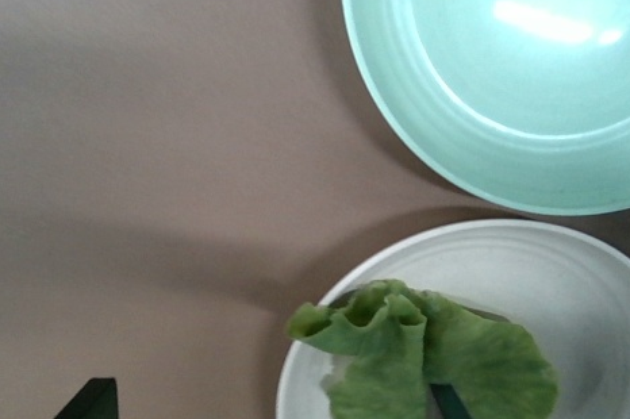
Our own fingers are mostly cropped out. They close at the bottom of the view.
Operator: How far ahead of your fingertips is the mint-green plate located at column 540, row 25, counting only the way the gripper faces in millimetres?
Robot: 66 millimeters.
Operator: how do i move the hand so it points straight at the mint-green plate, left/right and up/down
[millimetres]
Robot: Right by 108 millimeters; up by 135 millimeters.
